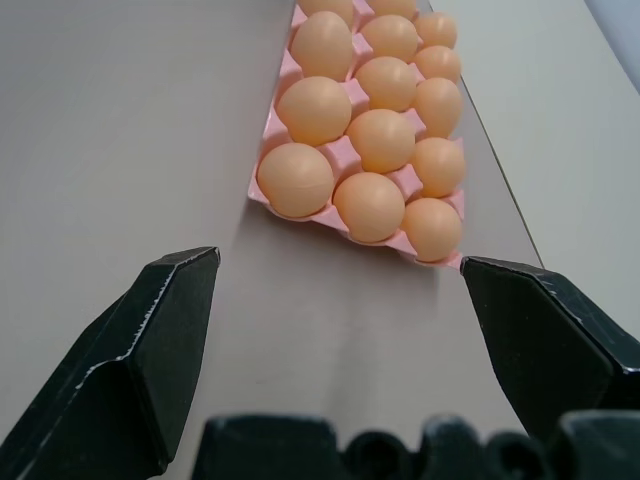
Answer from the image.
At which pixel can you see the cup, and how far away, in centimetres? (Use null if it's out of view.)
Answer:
null
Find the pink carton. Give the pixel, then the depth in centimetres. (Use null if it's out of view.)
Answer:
<350, 160>, 23 centimeters
